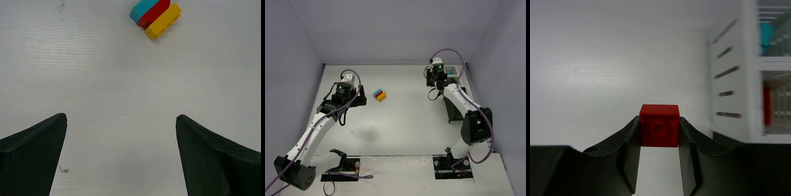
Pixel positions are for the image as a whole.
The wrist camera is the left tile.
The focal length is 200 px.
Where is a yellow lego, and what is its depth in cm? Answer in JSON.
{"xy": [163, 20], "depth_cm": 32.5}
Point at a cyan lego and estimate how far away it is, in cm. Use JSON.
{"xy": [148, 4], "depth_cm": 31.9}
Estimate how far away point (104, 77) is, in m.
0.338
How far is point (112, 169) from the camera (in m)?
0.342
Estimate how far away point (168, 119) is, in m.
0.360
